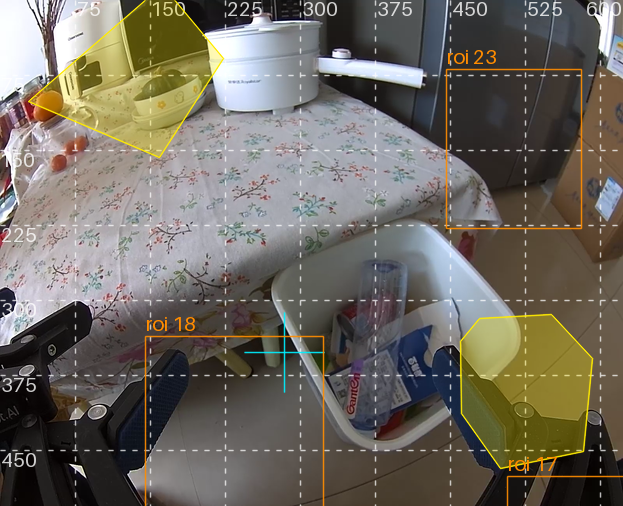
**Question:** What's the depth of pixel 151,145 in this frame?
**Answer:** 43.9 centimeters

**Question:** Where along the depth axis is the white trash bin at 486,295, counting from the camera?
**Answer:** 29.6 centimeters

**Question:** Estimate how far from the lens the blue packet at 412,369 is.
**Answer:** 35.0 centimeters

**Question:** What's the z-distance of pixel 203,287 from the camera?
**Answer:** 24.4 centimeters

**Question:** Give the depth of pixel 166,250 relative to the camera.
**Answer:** 25.5 centimeters

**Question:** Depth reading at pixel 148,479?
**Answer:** 37.5 centimeters

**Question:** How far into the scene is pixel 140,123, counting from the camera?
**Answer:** 46.9 centimeters

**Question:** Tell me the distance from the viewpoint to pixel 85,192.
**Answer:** 35.0 centimeters

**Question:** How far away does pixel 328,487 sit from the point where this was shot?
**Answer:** 41.4 centimeters

